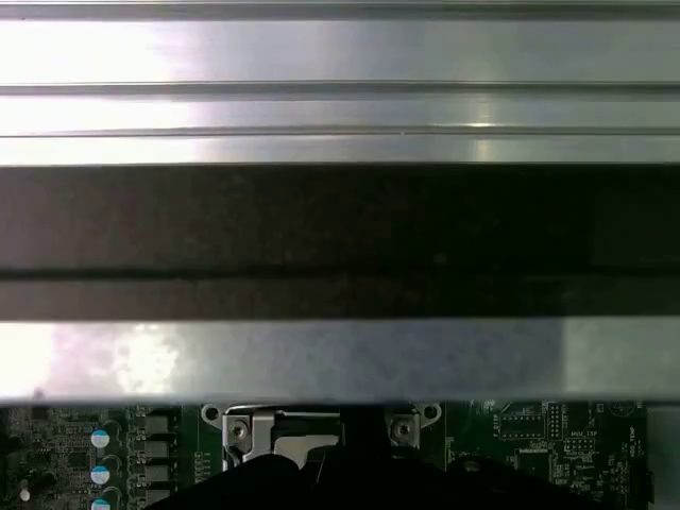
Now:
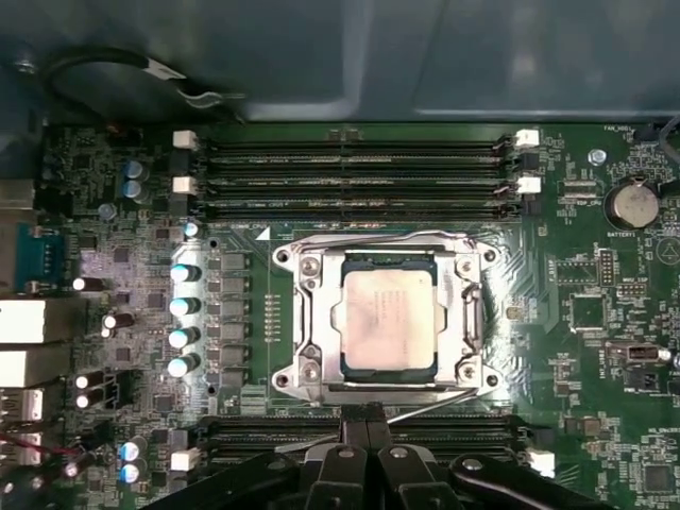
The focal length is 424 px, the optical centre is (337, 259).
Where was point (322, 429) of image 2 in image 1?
out of view
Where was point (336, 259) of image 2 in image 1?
[265, 421]
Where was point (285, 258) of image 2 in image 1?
[214, 415]
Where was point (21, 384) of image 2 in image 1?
out of view
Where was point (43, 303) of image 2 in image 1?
out of view
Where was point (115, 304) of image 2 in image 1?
[35, 463]
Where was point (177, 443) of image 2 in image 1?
out of view
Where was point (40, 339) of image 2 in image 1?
out of view
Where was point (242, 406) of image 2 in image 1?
out of view
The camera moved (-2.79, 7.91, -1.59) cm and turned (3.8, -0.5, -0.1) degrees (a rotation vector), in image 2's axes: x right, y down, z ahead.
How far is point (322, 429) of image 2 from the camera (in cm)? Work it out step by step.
Same point in image 1: out of view, so can't triangulate
Estimated depth ≈ 18.3 cm
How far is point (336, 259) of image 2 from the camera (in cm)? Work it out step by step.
Same point in image 1: (265, 421)
Lens distortion: small
Corrected for the turn = (265, 421) rotated by (-3.8, 0.5, 0.1) degrees = (267, 454)
Parallax in y = 454 − 259 = 195 px
Pixels from centre = 454 − 259 = 195 px
Depth = (focal length × move down − pixels from centre × move ahead) / parallax = (424 × 7.91 − 195 × (-1.59)) / 195 = (3353.84 − (-310.05)) / 195 = 3663.89 / 195 = 18.8 cm
